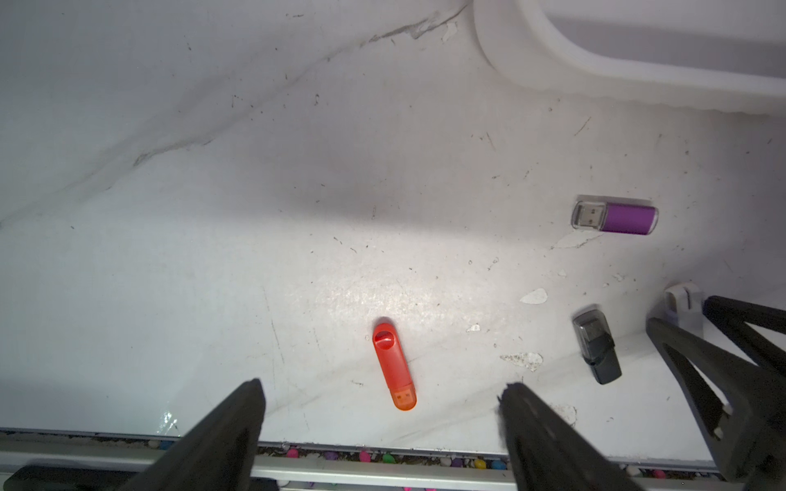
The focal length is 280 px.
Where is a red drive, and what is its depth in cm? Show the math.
Location: (394, 365)
Edge pixels: (378, 318), (409, 410)
Size in the image = sqrt((409 - 378)^2 + (410 - 318)^2) = 97 px
True size ≈ 6.8 cm
Depth = focal length * true size / size in the image = 280 * 6.8 / 97 = 19.6 cm
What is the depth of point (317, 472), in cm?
21.9
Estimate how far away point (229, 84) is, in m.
0.156
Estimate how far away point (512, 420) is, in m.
0.092
